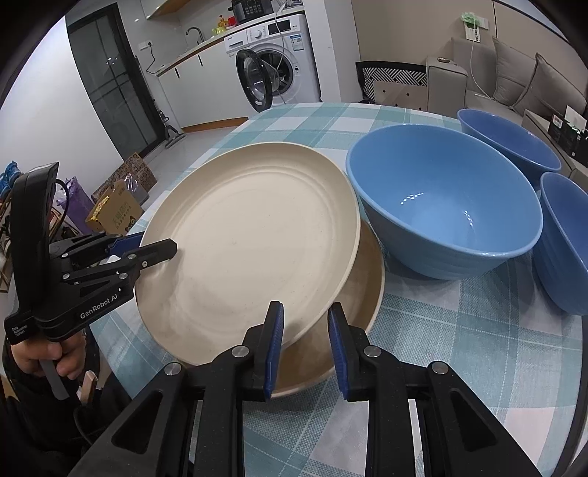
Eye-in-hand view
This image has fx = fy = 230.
- Guess how far the surface at (x=493, y=313) is from the lens.
- Around 14.4 cm.
- Tell me if the surface at (x=136, y=230) is beyond 10 cm from the camera.
- Yes.
- Which object has the greater depth, the surface at (x=445, y=205) or the surface at (x=273, y=367)?
- The surface at (x=445, y=205).
- depth from camera for the surface at (x=313, y=408)
- Around 13.7 cm.
- Can you tell how far the surface at (x=172, y=343) is from the camera?
- Around 13.4 cm.
- the surface at (x=282, y=145) further than 30 cm from cam
- No.
- Quick check: how far is the surface at (x=273, y=367) from the surface at (x=445, y=205)?
- Around 22.6 cm.
- Q: distance between the surface at (x=172, y=343) and the surface at (x=313, y=408)?
- Around 11.4 cm.
